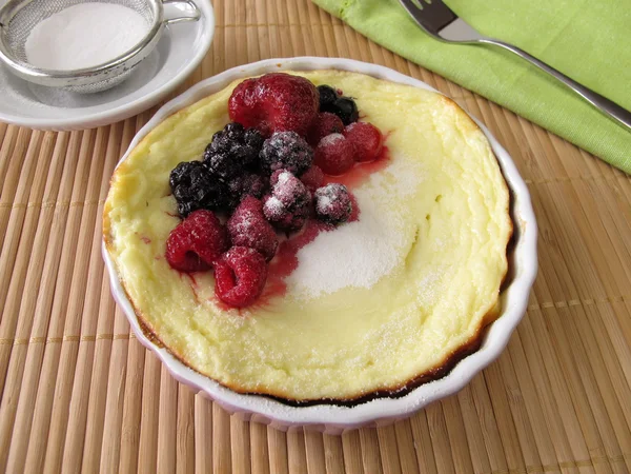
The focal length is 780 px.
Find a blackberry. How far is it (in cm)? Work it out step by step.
Pixel: (287, 201)
Edges: (284, 170), (290, 231)
Size in pixels = √((290 − 284)² + (231 − 170)²) = 61 px
Actual size ≈ 2.0 cm
Depth = focal length × actual size ÷ size in pixels = 780 × 2.0 ÷ 61 = 25.6 cm
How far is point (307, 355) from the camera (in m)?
0.25
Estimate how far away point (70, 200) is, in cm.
31.5
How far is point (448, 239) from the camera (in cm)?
27.4
